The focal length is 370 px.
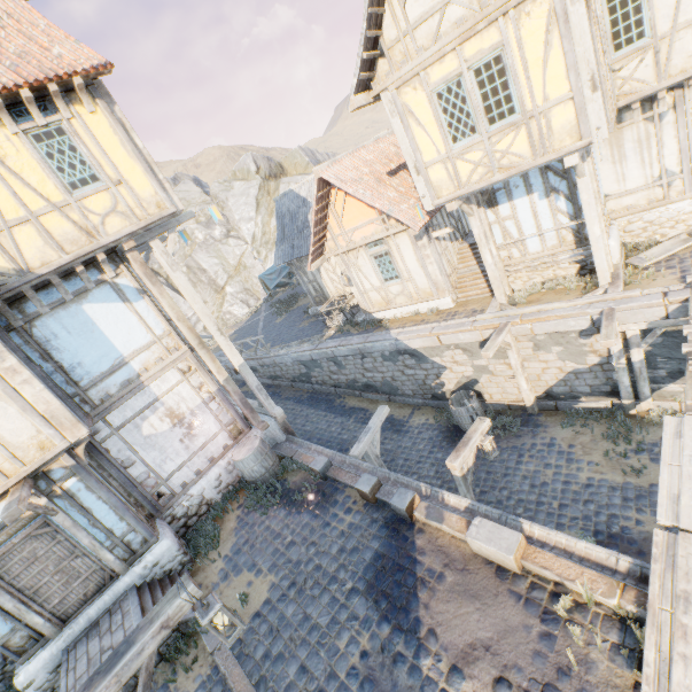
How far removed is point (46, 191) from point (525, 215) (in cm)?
1191

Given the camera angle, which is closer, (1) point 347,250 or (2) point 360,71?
(2) point 360,71

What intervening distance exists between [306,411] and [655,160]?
14679 mm

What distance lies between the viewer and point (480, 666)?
184 inches

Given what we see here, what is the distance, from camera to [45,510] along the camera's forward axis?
268 inches

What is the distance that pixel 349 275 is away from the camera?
15408mm

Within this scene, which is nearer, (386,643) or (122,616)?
(386,643)

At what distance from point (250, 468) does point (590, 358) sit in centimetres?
970

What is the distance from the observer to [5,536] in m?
6.75

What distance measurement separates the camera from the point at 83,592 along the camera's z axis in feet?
24.8

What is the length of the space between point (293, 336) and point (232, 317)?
2406 centimetres

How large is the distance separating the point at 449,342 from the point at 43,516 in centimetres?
1122

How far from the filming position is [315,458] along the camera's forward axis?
962cm

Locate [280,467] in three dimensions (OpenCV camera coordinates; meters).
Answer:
(-1.78, 3.29, 9.91)

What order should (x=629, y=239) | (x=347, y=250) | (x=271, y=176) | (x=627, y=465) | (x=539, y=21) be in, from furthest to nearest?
(x=271, y=176) → (x=347, y=250) → (x=629, y=239) → (x=627, y=465) → (x=539, y=21)

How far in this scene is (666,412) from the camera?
32.7 feet

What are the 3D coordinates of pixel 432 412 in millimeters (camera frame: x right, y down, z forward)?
(3322, 2576, 14249)

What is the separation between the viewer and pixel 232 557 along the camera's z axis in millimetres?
8261

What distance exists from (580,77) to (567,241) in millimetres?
4666

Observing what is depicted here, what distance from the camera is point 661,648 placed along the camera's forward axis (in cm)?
393

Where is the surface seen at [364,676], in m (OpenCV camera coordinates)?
(0.26, 4.66, 5.16)

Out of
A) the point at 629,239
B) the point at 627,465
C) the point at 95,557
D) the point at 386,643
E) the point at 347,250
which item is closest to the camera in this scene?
the point at 386,643

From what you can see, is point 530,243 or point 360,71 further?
point 530,243
